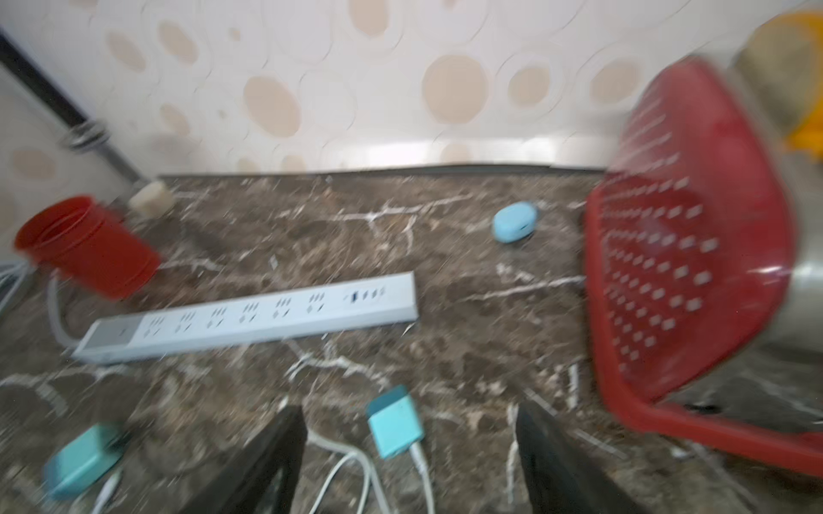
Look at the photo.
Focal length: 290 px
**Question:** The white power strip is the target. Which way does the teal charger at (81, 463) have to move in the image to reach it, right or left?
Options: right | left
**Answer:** right

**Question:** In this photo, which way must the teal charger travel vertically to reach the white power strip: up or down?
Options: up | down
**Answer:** up

